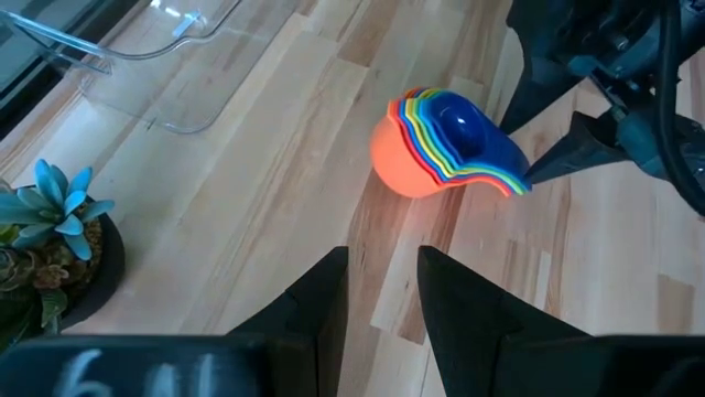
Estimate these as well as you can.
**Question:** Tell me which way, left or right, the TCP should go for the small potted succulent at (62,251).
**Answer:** It's left for the small potted succulent at (62,251).

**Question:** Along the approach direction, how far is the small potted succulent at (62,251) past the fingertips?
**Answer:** Estimated 3.2 inches.

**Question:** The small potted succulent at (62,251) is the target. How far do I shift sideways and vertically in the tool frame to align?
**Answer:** Go 6.9 inches to the left and 1.5 inches down.

